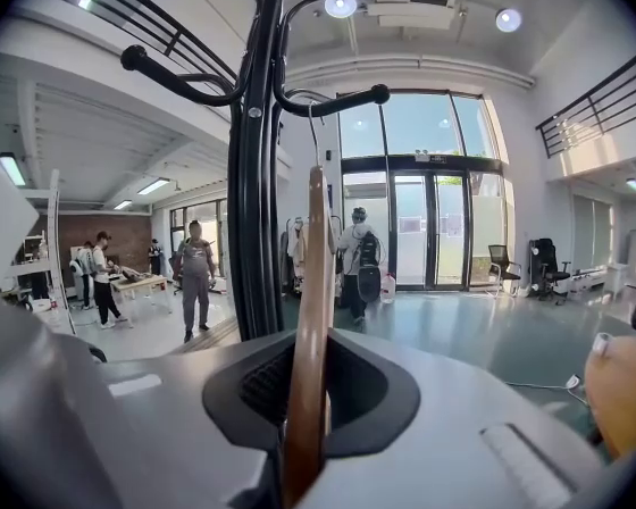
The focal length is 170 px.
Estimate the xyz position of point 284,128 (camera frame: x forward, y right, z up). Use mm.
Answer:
(3040, -713, 2601)

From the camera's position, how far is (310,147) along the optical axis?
2965 mm

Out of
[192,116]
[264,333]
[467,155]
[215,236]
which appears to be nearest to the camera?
[264,333]

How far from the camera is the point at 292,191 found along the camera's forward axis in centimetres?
314.0

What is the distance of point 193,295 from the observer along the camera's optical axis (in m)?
2.164

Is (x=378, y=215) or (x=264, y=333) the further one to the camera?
(x=378, y=215)

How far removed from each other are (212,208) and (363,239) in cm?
396.1

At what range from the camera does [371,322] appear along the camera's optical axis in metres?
2.175

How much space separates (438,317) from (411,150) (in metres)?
2.919

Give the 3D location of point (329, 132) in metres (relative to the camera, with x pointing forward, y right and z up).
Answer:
(2.879, 0.223, 2.365)

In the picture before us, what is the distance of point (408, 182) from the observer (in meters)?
2.820

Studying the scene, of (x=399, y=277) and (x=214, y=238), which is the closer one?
(x=399, y=277)

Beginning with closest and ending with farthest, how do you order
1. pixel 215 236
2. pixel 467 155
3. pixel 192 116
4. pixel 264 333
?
pixel 264 333, pixel 192 116, pixel 467 155, pixel 215 236

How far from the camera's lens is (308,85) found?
2.786m

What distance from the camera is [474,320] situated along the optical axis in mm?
1798

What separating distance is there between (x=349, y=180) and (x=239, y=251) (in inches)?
129.29

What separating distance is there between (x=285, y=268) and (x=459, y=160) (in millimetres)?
3893

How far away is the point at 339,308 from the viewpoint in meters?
2.668

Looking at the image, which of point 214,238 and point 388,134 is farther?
point 214,238

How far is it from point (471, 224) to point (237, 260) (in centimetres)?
388.6

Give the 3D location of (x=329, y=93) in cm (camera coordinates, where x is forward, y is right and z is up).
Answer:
(272.6, 23.0, 332.1)

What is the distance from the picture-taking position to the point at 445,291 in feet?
9.479

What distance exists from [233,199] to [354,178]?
10.740ft
